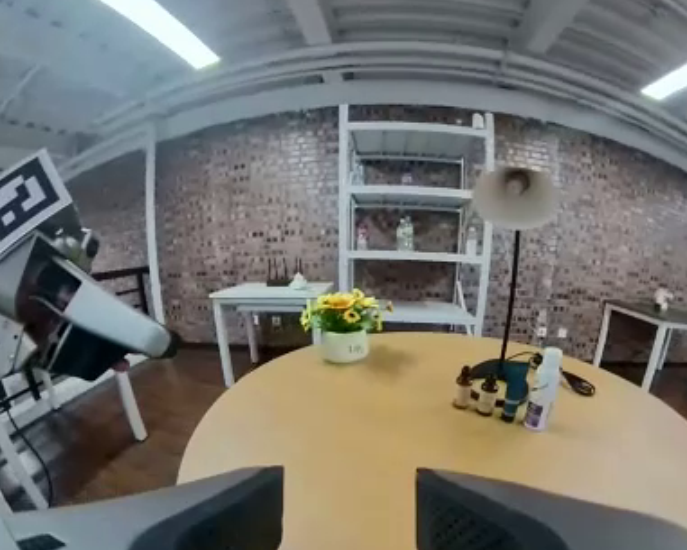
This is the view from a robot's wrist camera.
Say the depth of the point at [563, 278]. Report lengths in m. Somewhere near 2.212 meters.
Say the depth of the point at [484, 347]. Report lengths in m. Somewhere near 0.782 meters.
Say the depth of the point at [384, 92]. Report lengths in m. Somewhere near 2.368 meters.
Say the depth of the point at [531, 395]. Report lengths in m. Somewhere near 0.365 meters.
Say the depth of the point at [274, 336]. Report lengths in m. Somewhere near 2.713 meters.
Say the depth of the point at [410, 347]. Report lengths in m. Somewhere near 0.785 meters.
